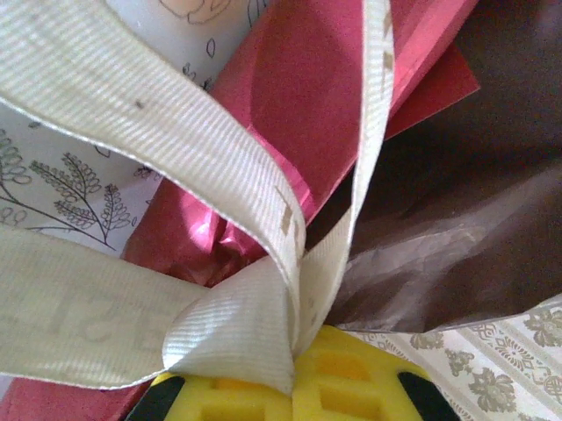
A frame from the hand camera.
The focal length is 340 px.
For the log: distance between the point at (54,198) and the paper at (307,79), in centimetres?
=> That's roughly 6.7 centimetres.
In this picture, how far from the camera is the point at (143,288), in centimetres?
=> Maybe 7.9 centimetres.
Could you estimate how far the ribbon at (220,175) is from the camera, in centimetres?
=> Around 6.2 centimetres.
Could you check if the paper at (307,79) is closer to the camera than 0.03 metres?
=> no
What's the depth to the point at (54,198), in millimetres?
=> Close to 83 millimetres.
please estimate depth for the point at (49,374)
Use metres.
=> Close to 0.066 metres.
